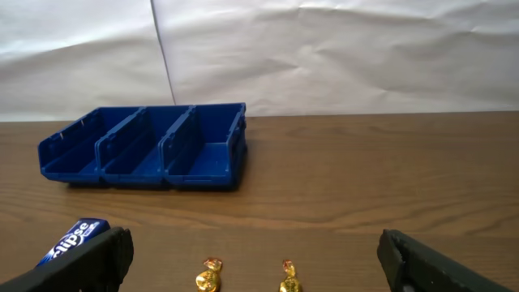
How much reach is still needed along the approach axis to get level with the blue tray at [175, 145], in metres? Round it. 0.28
Would the gripper have to move left or right to meet the blue tray at [175, 145]? left
Operator check: the blue packet at [89, 227] left or right of TCP? left
